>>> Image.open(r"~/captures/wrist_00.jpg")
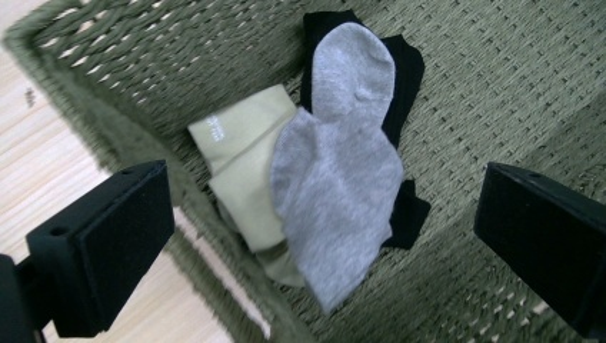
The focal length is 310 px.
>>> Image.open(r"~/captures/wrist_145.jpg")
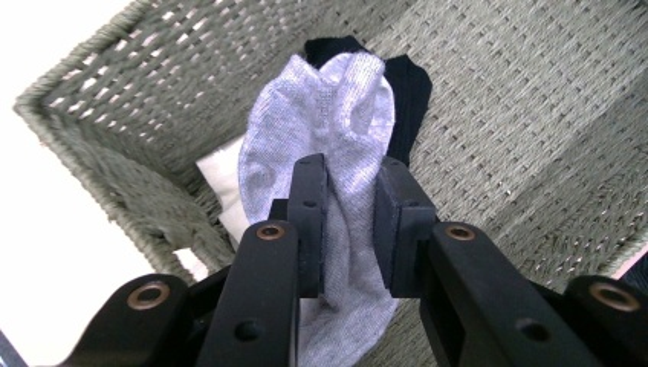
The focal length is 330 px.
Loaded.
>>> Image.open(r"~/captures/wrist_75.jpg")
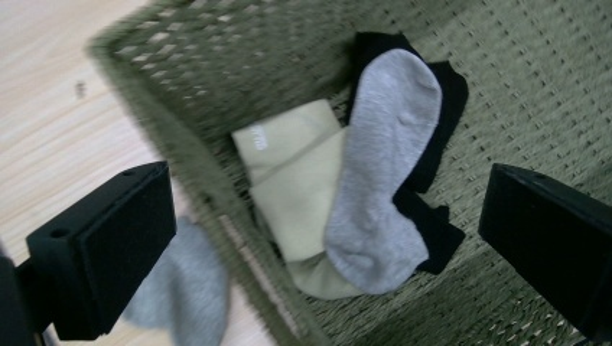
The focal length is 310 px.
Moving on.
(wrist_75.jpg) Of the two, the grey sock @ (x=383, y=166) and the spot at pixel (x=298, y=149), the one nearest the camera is the grey sock @ (x=383, y=166).
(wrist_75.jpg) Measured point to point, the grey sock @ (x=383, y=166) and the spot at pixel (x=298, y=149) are 0.067 meters apart.
